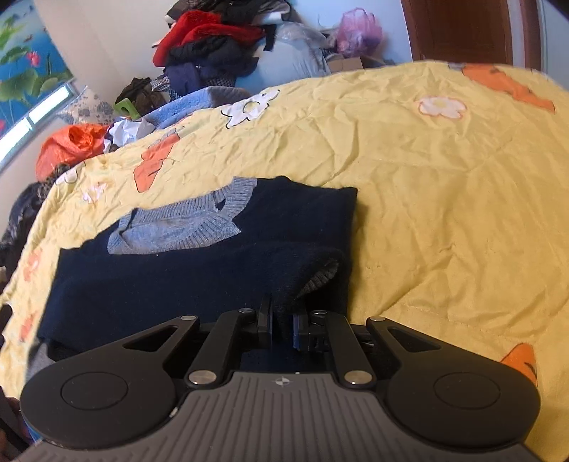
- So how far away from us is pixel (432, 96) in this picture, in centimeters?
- It's about 26 centimeters away.
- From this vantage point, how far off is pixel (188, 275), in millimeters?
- The depth is 200 millimeters.
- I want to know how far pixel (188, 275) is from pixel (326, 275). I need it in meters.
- Best guess: 0.12 meters.
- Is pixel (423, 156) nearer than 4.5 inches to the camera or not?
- Nope.
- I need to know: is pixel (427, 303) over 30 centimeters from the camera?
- Nope.
